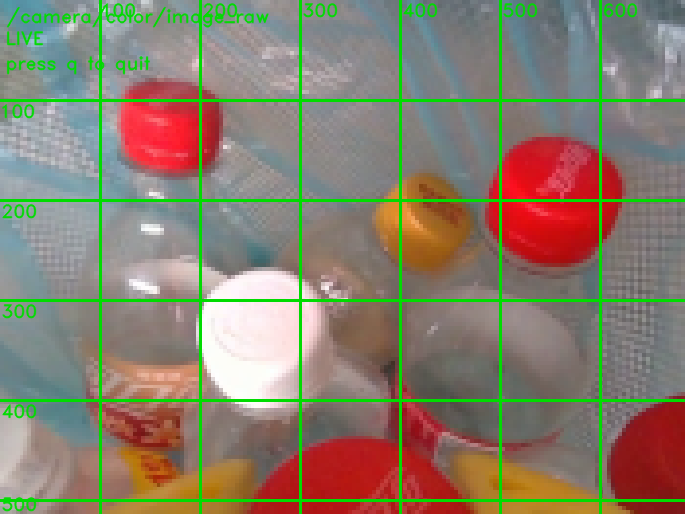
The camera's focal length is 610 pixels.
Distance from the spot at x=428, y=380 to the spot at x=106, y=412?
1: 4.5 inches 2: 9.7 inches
1
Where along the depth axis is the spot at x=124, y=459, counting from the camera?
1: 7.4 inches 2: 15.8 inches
1
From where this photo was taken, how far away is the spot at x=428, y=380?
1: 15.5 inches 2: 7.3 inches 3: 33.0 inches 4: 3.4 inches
2
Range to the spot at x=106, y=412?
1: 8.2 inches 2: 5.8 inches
1
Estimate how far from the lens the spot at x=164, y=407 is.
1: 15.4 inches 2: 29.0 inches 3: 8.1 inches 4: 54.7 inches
3
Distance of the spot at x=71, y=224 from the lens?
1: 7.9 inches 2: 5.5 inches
1
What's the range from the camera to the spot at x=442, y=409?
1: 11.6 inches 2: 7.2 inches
2
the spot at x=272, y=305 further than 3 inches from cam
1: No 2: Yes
2
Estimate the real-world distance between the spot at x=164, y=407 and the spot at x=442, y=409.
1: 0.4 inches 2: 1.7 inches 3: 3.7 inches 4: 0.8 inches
3
